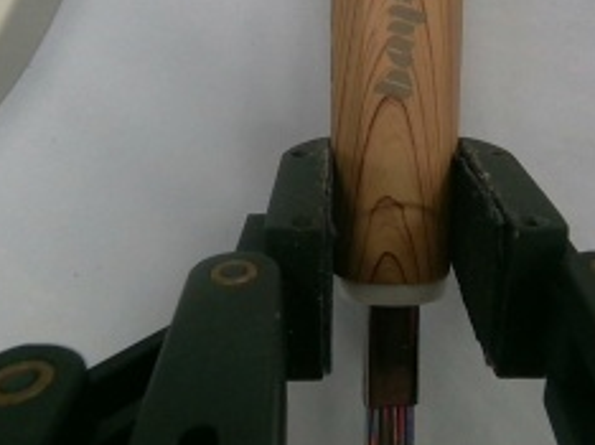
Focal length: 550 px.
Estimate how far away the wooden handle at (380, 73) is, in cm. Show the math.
True size ≈ 1.9 cm
Edge pixels: (334, 73), (456, 75)
Apparent size = √((456 - 334)² + (75 - 73)²) = 122 px
Distance = focal length · true size / apparent size = 550 · 1.9 / 122 = 8.6 cm
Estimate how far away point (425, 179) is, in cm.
8.6
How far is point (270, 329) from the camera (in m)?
0.06
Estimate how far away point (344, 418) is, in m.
0.12
